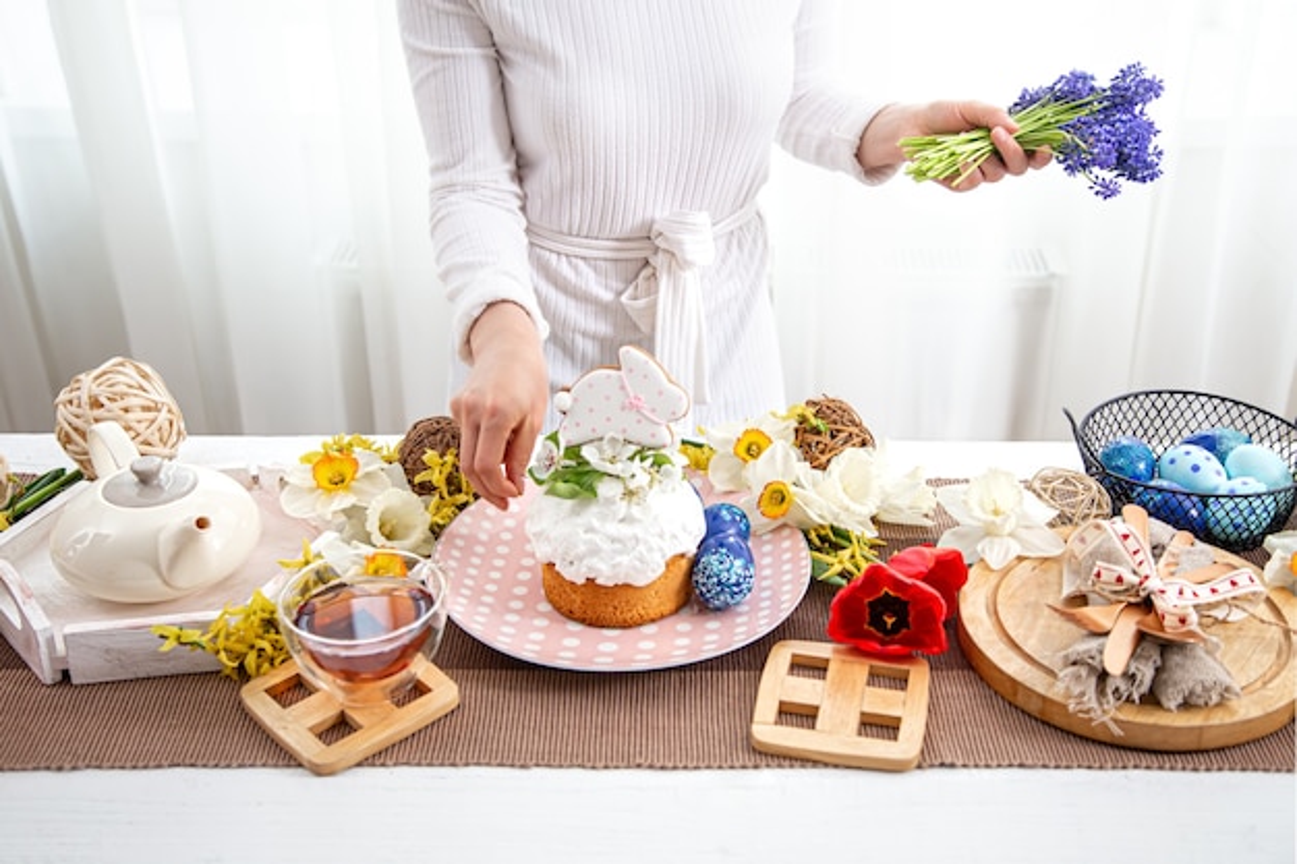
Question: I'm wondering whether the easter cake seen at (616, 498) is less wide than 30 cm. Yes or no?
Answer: Yes.

